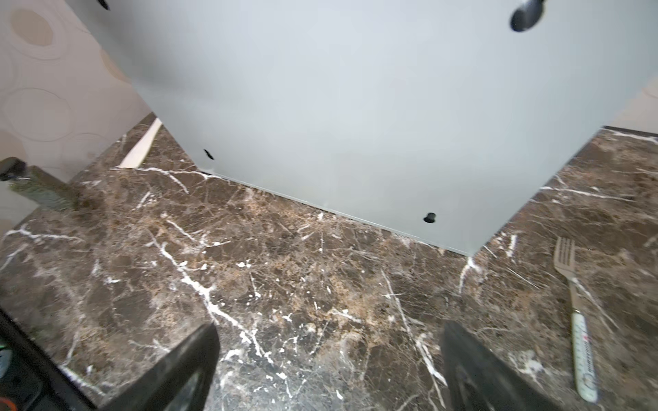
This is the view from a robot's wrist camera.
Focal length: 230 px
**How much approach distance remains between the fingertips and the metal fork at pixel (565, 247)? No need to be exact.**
0.20 metres

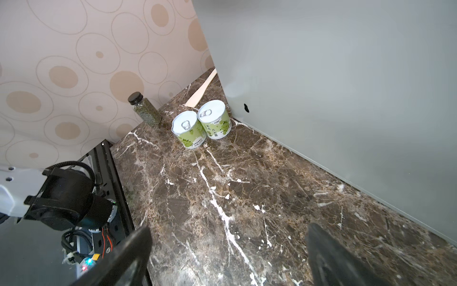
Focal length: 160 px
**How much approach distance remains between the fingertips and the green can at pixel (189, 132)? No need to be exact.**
0.30 metres

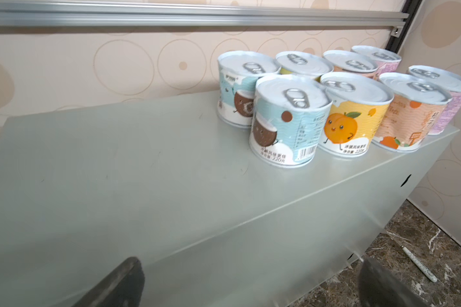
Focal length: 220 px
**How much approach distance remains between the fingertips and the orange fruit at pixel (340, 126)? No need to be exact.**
0.14 metres

